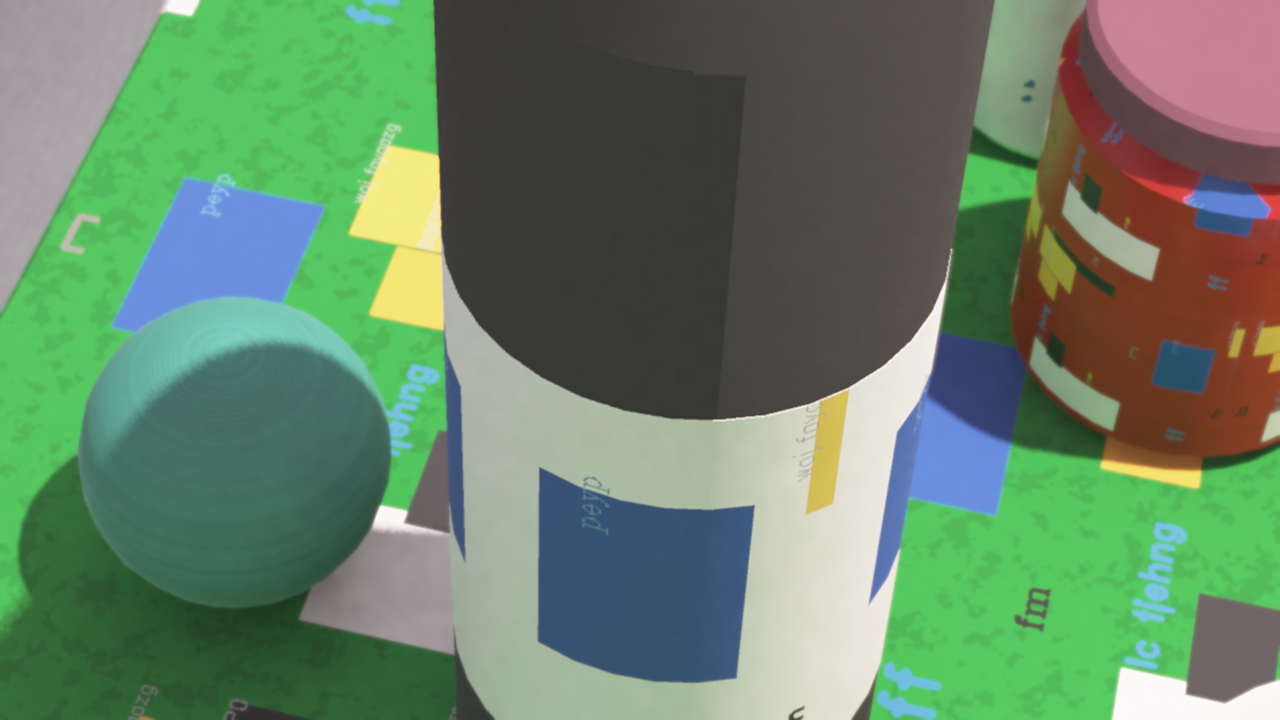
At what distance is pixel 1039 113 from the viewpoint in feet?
2.264

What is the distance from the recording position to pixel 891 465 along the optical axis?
48.5cm

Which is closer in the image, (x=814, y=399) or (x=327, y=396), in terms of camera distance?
(x=814, y=399)

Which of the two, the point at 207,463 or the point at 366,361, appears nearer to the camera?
the point at 207,463

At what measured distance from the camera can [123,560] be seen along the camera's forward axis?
0.586 m

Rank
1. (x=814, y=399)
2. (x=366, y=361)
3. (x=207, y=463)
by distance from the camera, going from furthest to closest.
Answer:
(x=366, y=361), (x=207, y=463), (x=814, y=399)

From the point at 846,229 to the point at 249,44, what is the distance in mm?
339

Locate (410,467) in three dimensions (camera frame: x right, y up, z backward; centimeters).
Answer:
(-5.3, -2.5, -63.6)

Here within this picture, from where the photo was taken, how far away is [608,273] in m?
0.425

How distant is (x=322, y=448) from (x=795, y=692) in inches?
4.57

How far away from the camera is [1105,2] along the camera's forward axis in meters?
0.589

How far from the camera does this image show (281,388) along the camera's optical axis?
0.567 metres

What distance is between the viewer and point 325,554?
0.580 m

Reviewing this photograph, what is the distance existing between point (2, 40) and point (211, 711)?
112.3cm

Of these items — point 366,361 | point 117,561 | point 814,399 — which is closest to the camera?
point 814,399

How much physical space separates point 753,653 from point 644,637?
0.83 inches

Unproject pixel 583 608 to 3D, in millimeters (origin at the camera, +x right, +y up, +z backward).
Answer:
(-10, -44, -494)

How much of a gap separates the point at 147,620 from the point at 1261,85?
265 millimetres

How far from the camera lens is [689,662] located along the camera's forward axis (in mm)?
500

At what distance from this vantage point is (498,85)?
41.1 cm

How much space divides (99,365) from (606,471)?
0.227m

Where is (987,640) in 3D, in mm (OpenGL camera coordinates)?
(77, -62, -610)
